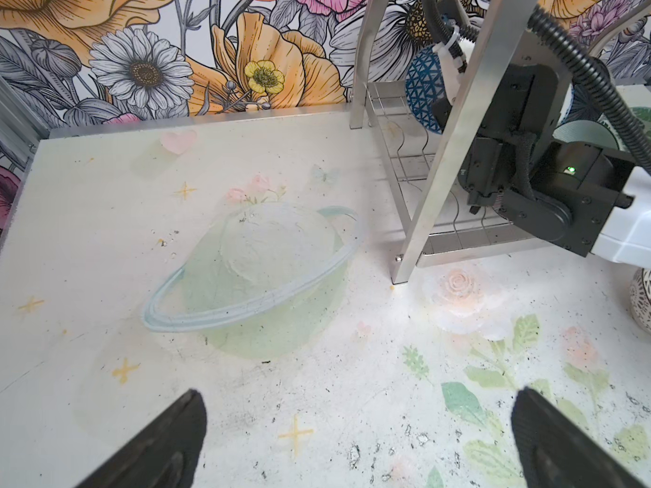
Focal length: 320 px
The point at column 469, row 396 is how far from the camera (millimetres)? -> 331 mm
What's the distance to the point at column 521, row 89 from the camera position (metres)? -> 0.211 m
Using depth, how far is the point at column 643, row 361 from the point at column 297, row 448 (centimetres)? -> 40.6 cm
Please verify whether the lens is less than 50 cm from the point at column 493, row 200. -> Yes
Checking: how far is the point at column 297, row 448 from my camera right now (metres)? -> 0.318 m
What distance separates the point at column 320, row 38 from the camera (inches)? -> 18.8 in
